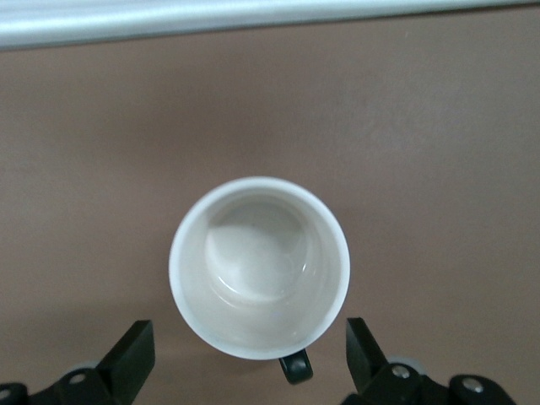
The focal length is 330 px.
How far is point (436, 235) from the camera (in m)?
0.26
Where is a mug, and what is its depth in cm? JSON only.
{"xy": [259, 267], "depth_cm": 25.5}
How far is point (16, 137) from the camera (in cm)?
25.5
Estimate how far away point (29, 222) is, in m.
0.25
